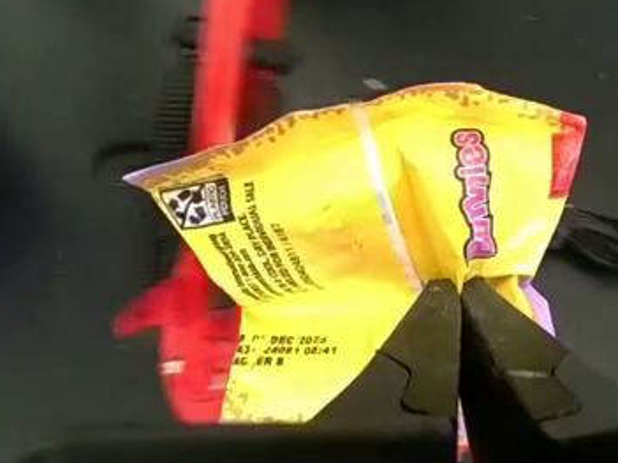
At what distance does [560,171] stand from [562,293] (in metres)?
0.177

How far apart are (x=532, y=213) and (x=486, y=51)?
22.5 centimetres

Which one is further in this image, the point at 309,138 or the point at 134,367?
the point at 134,367

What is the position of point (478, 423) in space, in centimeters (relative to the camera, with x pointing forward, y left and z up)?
(8.5, -2.6, -2.9)

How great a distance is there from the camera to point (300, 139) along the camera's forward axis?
0.370ft

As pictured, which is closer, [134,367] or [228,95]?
[228,95]

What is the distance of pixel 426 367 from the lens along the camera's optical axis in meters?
0.068

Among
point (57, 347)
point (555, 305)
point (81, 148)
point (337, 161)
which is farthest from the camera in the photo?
point (81, 148)

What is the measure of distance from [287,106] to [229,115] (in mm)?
135

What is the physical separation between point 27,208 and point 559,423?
0.300m

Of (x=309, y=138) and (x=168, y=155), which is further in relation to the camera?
(x=168, y=155)

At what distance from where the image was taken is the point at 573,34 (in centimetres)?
29.8

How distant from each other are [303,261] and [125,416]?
0.611ft

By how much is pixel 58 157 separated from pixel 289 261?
231 millimetres

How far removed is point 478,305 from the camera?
86mm

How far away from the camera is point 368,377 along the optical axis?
0.067m

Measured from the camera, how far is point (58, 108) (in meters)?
0.320

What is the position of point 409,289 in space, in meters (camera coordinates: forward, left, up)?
(0.115, -0.021, -0.012)

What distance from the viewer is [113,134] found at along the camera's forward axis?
312mm

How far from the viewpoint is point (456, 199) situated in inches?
4.17

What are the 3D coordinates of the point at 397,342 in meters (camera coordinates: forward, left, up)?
(0.075, -0.012, -0.015)

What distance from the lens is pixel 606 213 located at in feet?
0.878

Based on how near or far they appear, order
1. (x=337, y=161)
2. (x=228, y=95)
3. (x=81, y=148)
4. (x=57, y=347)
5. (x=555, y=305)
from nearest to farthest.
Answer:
(x=337, y=161) → (x=228, y=95) → (x=555, y=305) → (x=57, y=347) → (x=81, y=148)
